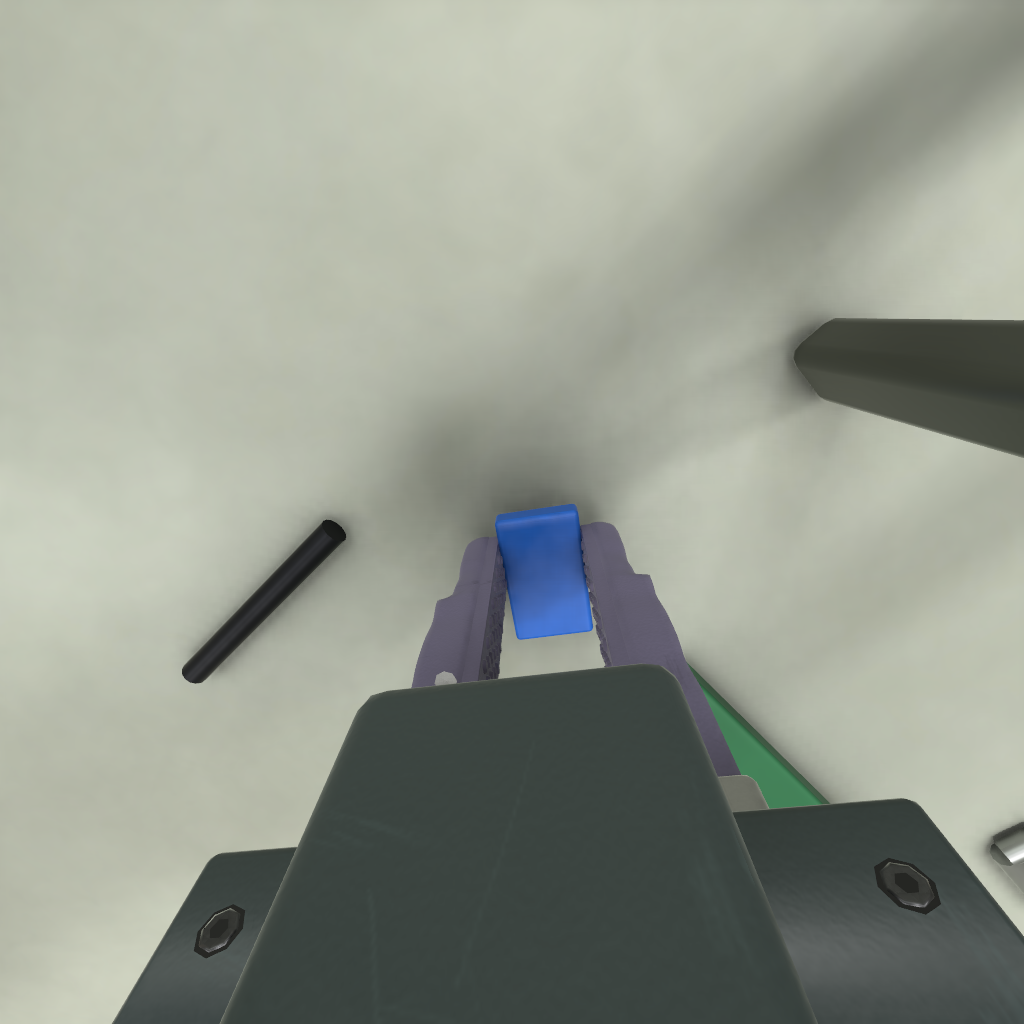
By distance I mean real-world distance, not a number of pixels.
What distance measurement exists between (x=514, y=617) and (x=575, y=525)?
0.125ft

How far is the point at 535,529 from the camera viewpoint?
0.156 m

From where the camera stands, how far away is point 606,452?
171mm

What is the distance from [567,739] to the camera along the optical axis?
0.041m

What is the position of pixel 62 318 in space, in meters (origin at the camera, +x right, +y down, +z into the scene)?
(-0.142, -0.061, 0.161)

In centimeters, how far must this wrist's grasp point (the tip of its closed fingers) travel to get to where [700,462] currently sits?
6.1

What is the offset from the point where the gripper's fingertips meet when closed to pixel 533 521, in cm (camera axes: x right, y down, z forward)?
(-0.4, -1.1, -1.2)

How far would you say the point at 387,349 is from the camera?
161mm

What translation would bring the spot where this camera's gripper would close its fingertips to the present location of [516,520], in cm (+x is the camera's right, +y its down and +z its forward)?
(-0.9, -1.1, -1.2)

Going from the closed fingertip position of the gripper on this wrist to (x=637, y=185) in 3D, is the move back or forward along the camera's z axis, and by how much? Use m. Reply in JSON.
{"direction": "back", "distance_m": 0.025}

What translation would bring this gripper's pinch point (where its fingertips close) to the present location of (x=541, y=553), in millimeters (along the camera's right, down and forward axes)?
(-1, -1, -9)

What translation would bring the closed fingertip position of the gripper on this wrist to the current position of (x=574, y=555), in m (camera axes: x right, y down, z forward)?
(0.009, 0.000, -0.009)

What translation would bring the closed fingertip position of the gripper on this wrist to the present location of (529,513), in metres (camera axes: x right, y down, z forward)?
(-0.005, -0.013, -0.010)

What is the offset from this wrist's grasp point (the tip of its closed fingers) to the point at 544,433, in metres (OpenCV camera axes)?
(0.001, -0.040, 0.001)

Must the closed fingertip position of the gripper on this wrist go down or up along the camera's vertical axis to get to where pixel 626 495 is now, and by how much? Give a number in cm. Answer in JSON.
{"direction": "up", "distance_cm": 1.9}

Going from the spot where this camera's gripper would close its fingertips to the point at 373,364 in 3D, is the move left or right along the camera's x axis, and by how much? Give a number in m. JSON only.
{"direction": "left", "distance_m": 0.055}

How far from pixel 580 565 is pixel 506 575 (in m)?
0.024

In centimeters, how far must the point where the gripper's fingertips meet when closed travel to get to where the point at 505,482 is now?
2.8

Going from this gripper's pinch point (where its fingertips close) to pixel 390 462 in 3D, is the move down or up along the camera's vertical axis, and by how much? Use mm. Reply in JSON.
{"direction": "up", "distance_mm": 31}

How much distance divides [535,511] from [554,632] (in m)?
0.042
